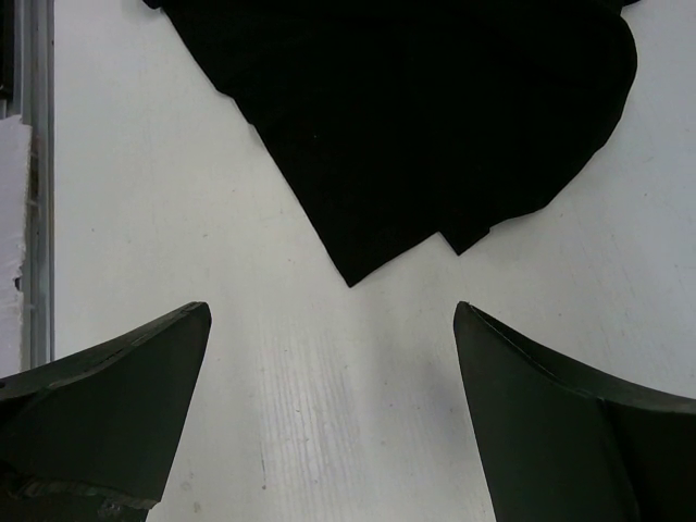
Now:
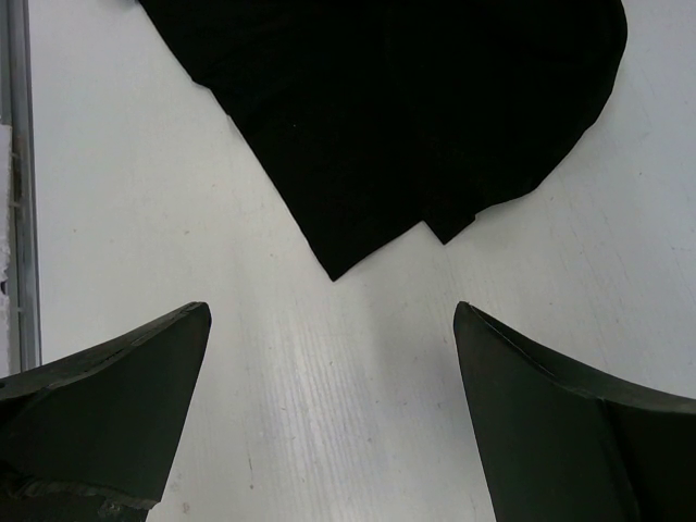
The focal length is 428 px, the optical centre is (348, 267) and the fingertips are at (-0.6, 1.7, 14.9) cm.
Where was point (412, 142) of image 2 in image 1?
[430, 156]
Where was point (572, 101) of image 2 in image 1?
[584, 125]
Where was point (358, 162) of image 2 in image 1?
[376, 173]
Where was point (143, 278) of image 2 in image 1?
[159, 279]
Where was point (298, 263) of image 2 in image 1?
[316, 269]
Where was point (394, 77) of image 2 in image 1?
[414, 95]
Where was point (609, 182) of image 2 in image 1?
[616, 201]
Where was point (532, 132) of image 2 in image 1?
[545, 151]
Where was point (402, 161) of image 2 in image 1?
[420, 174]
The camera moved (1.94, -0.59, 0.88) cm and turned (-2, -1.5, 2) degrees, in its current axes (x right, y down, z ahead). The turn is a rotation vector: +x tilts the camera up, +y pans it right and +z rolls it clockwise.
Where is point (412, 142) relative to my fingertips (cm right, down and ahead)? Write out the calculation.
Match in image 1: (430, 156)
Lens distortion: small
Without the rotation = (430, 156) rotated by (2, 1.5, -2) degrees = (438, 136)
Disparity in x = 438 - 412 = 26 px
Pixels from centre = 438 - 348 = 90 px
Depth = (focal length * move right - pixels from centre * move ahead) / disparity = (428 * 1.94 - 90 * 0.88) / 26 = (830.32 - 79.2) / 26 = 751.12 / 26 = 28.9 cm
Right of the camera = (x - centre x) * depth / focal length = (412 - 348) * 28.9 / 428 = 4.3 cm
Down from the camera = (y - centre y) * depth / focal length = (142 - 267) * 28.9 / 428 = -8.4 cm
From the fingertips = (right, down, depth) - fingertips = (4.3, -8.4, 28.9) - (-0.6, 1.7, 14.9) = (4.9, -10.1, 14.0) cm
Between the fingers? no
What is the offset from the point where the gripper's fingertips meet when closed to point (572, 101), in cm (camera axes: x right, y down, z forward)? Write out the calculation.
Match in image 1: (584, 125)
Lens distortion: small
Without the rotation = (584, 125) rotated by (2, 1.5, -2) degrees = (596, 97)
Disparity in x = 596 - 572 = 24 px
Pixels from centre = 596 - 348 = 248 px
Depth = (focal length * move right - pixels from centre * move ahead) / disparity = (428 * 1.94 - 248 * 0.88) / 24 = (830.32 - 218.24) / 24 = 612.08 / 24 = 25.5 cm
Right of the camera ~ 13.6 cm
Down from the camera ~ -10.0 cm
From the fingertips = (right, down, depth) - fingertips = (13.6, -10.0, 25.5) - (-0.6, 1.7, 14.9) = (14.2, -11.7, 10.6) cm
Between the fingers? no
